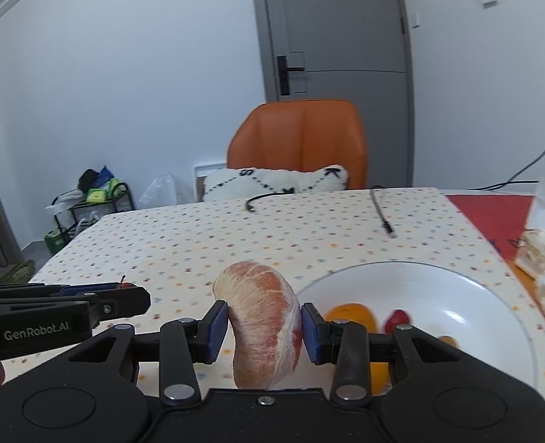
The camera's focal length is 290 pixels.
Q1. What's the z-distance of the peeled pomelo segment located at x=264, y=324 from the camera? [metres]
A1. roughly 0.120 m

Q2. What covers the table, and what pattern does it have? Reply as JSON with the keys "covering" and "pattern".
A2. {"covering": "tablecloth", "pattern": "small spots"}

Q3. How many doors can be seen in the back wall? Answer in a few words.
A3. One door

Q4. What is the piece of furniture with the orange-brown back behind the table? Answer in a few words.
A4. A chair

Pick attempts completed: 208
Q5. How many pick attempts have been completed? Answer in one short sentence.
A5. 208 pick attempts have been completed.

